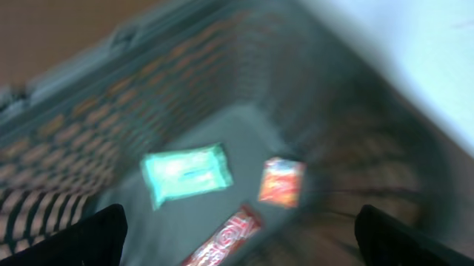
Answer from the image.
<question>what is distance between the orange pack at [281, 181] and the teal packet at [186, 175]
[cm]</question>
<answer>16.5</answer>
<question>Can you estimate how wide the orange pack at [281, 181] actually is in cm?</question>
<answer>6.8</answer>
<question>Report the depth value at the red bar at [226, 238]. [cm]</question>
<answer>39.2</answer>
